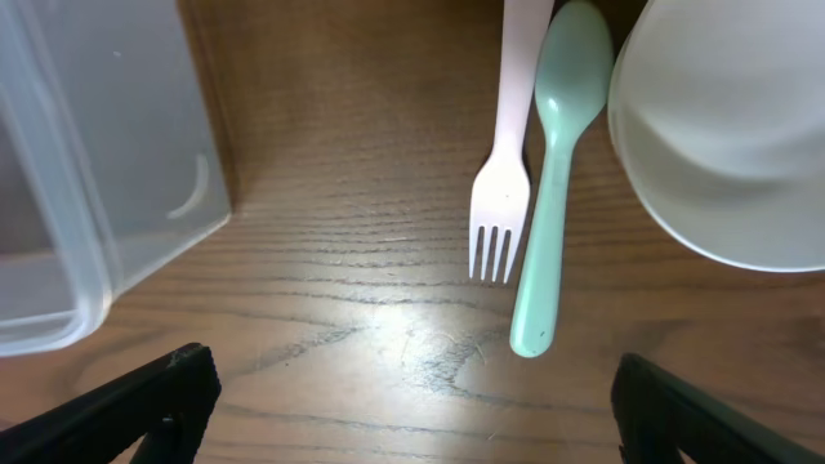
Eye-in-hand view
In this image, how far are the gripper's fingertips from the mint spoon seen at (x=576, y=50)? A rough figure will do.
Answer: approximately 6 in
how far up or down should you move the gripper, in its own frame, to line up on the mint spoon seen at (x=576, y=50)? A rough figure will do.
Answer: up 3 in
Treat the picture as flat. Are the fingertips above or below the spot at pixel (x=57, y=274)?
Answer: below
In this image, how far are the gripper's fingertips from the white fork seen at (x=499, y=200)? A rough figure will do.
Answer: approximately 4 in
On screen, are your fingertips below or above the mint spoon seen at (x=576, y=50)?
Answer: below
